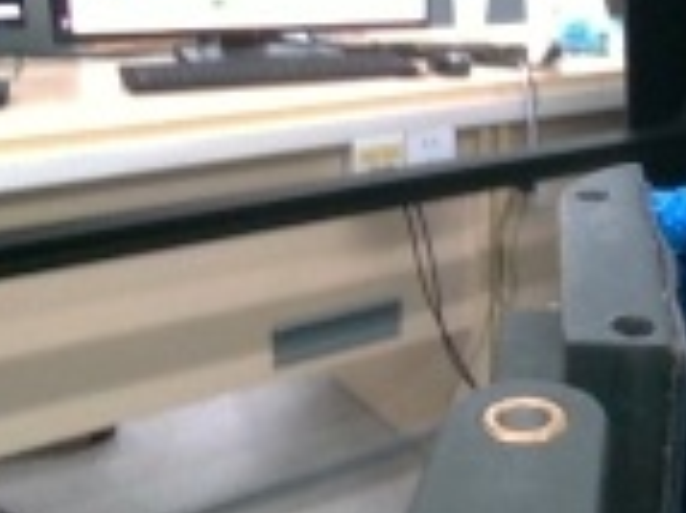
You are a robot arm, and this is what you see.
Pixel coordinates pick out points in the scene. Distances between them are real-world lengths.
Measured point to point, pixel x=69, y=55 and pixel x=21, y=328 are 0.5 m apart.
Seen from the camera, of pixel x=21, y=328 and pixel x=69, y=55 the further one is pixel x=69, y=55.
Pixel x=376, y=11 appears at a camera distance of 1.8 m.
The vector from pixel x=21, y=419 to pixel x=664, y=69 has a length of 0.9 m.
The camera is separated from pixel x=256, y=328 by 1.5 m.
